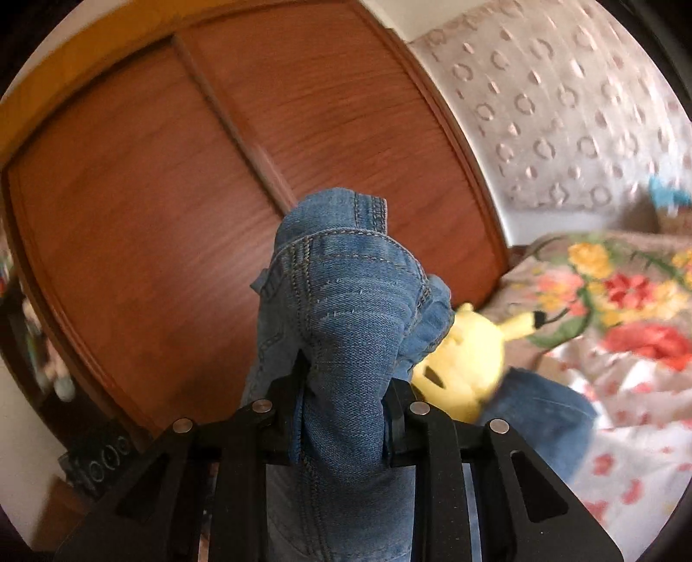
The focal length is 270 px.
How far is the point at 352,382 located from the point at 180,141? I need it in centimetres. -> 71.5
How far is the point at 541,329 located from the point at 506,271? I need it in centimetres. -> 45.3
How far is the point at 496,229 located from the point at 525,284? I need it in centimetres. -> 29.3
